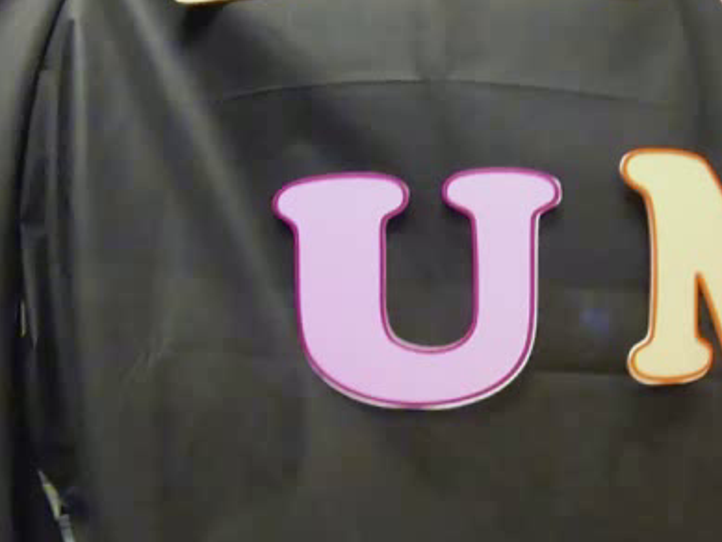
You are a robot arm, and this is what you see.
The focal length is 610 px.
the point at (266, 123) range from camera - 66 centimeters
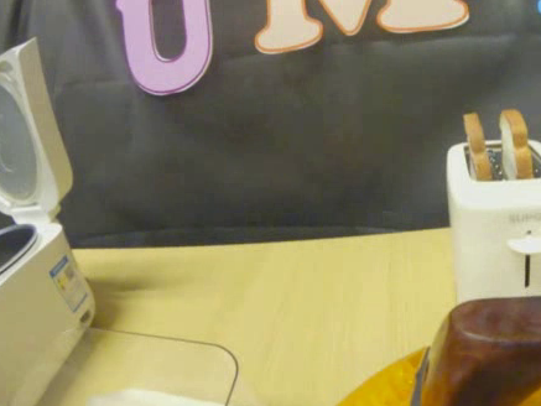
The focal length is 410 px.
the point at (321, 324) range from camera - 41 centimeters
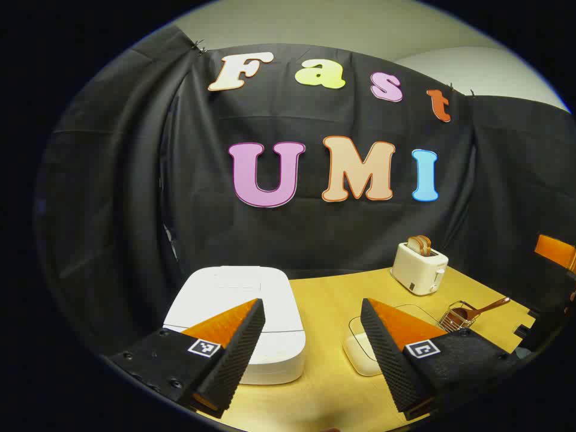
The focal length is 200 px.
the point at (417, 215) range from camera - 74 centimeters
